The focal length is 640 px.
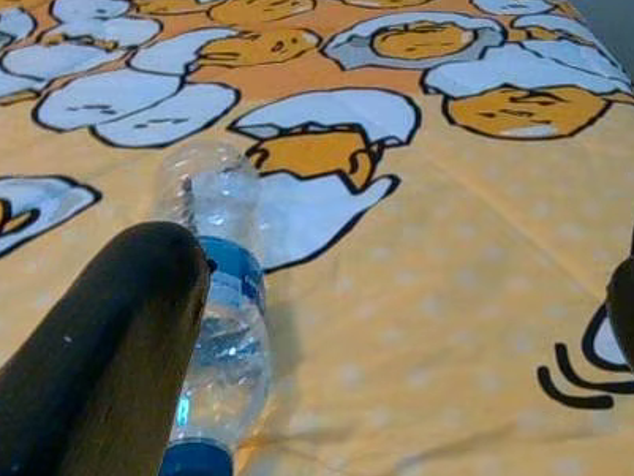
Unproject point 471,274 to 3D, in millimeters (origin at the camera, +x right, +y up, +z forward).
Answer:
(81, -19, 335)

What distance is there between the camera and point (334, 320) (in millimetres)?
315

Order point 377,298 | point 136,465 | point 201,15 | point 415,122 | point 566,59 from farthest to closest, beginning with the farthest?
1. point 201,15
2. point 566,59
3. point 415,122
4. point 377,298
5. point 136,465

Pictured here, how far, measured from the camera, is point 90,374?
66 millimetres

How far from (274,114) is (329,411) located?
0.305 m

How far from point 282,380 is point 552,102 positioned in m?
0.351

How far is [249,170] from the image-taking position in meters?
0.447

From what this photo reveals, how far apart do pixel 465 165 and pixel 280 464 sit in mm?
249

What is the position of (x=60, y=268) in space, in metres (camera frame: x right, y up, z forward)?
(-0.140, -0.017, 0.369)

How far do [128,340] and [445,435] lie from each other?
210 millimetres

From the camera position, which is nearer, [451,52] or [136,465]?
[136,465]

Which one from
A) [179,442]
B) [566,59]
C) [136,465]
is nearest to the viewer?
[136,465]

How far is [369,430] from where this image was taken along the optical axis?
263mm

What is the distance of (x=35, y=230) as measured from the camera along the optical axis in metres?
0.402

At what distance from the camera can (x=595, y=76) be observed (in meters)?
0.565

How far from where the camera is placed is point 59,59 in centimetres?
68.8

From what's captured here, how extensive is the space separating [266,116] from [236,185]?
4.39 inches

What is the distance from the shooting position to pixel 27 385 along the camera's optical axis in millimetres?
64

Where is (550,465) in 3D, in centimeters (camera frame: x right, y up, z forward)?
(9.0, -8.7, 24.5)

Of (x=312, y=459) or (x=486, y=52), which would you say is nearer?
(x=312, y=459)

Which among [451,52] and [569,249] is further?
[451,52]

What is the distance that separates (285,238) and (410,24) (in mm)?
436

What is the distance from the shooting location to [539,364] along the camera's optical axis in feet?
0.932
